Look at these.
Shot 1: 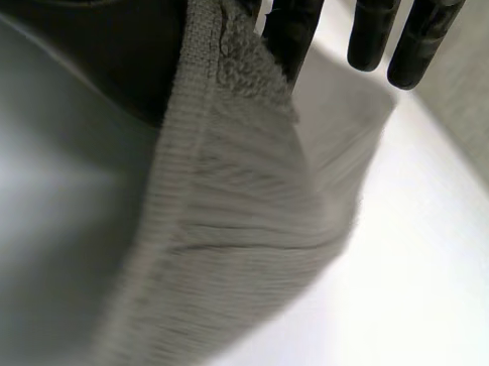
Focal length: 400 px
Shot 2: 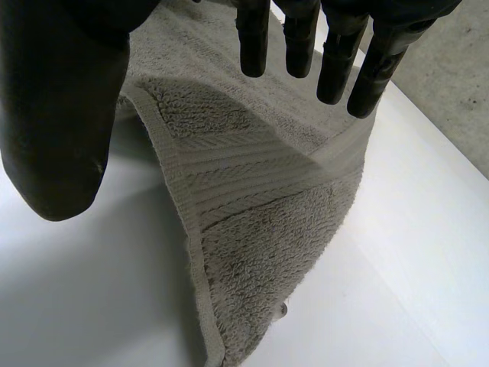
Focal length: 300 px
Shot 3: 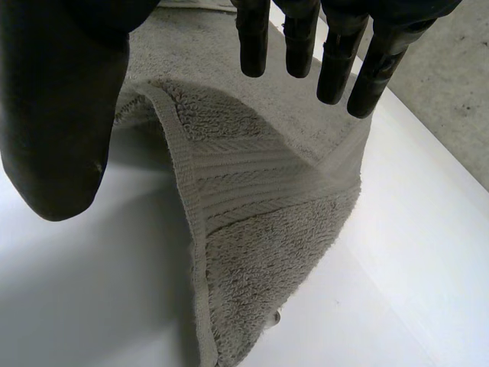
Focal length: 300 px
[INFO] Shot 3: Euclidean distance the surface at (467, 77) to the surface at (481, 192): 22.7 centimetres
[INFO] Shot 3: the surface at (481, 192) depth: 57.4 centimetres
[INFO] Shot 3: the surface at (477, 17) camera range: 55.8 centimetres
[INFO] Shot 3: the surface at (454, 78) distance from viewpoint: 59.9 centimetres
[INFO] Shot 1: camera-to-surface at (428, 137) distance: 60.0 centimetres
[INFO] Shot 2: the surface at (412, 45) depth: 63.3 centimetres
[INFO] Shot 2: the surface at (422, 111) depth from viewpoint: 64.6 centimetres
